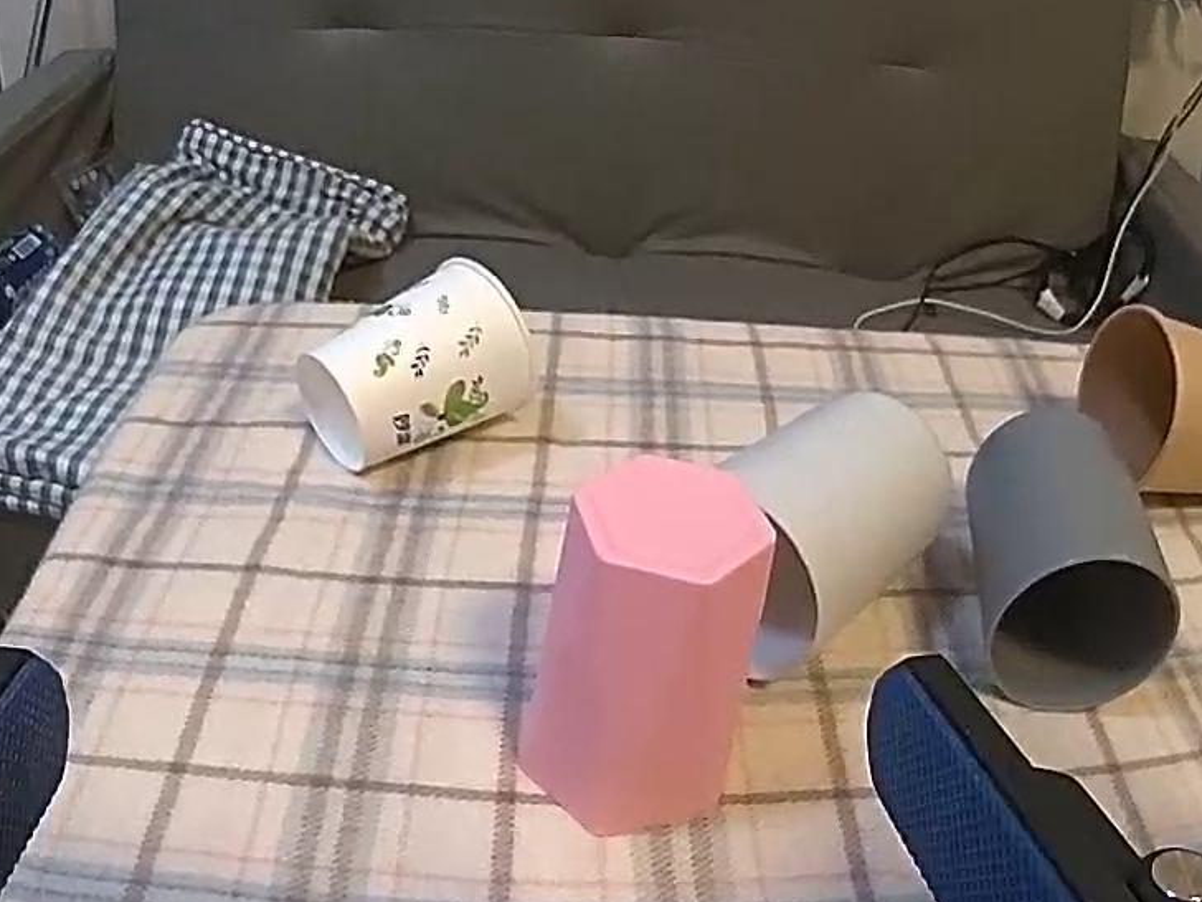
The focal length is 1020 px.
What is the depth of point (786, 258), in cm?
107.0
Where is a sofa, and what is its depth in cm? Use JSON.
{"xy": [603, 56], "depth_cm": 102.3}
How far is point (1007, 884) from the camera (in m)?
0.07
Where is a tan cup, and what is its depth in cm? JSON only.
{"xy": [1192, 398], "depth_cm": 35.8}
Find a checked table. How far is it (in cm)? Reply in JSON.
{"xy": [339, 883], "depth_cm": 25.8}
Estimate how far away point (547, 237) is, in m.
1.10
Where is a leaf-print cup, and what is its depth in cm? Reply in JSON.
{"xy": [421, 365], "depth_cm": 40.4}
